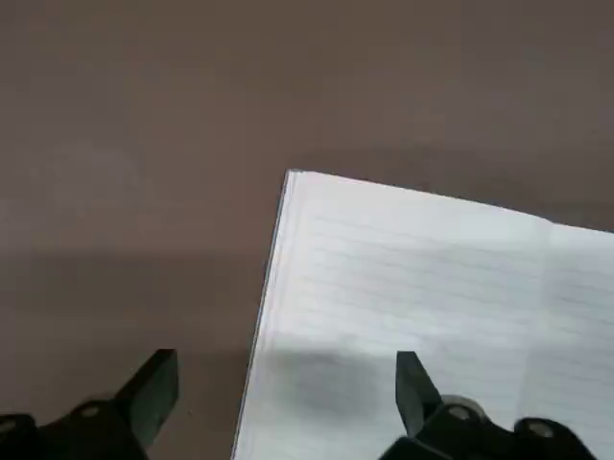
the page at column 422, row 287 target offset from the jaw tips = right 68 millimetres, up 17 millimetres, forward 44 millimetres
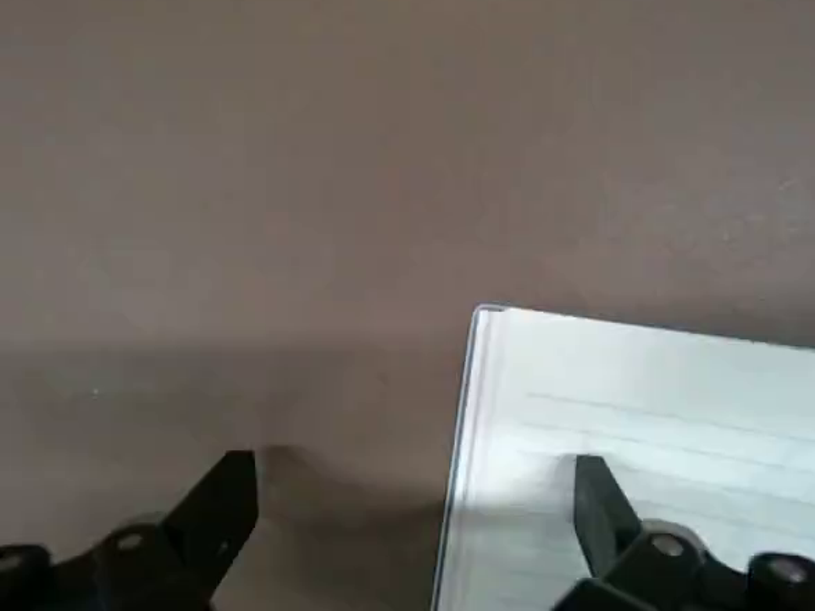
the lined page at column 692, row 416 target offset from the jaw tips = right 74 millimetres, up 18 millimetres, back 11 millimetres
